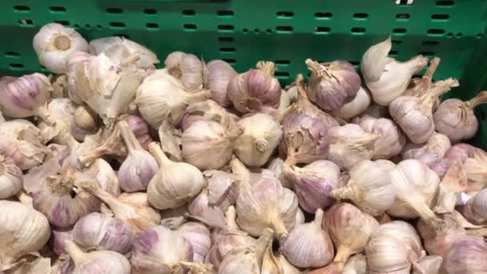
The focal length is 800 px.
Question: Tell me which is bigger: the garlic stem @ (129,137) or the garlic bulb @ (127,208).
Answer: garlic bulb

Question: How far do you reckon the garlic stem @ (129,137) is from the white garlic bulb @ (164,98) in cm? Leave out the unit.
Answer: 5.0

Question: Set the gripper width for the white garlic bulb @ (164,98): how wide is it in cm? Leave out the unit.
Answer: 5.3

